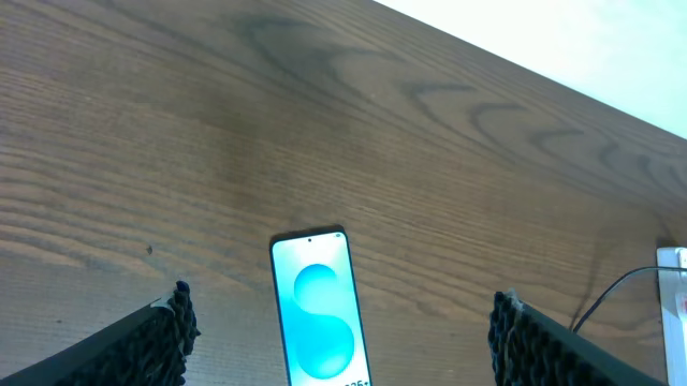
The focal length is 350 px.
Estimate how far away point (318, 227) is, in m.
0.341
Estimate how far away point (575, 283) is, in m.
0.450
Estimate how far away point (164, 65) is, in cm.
31.8
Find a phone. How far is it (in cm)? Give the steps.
Position in the image: (323, 337)
Edge pixels: (279, 317), (358, 304)
Span in the image = sqrt((358 - 279)^2 + (317 - 304)^2) = 80 px
Actual span ≈ 7.3 cm
Depth = focal length * actual span / span in the image = 350 * 7.3 / 80 = 31.9 cm
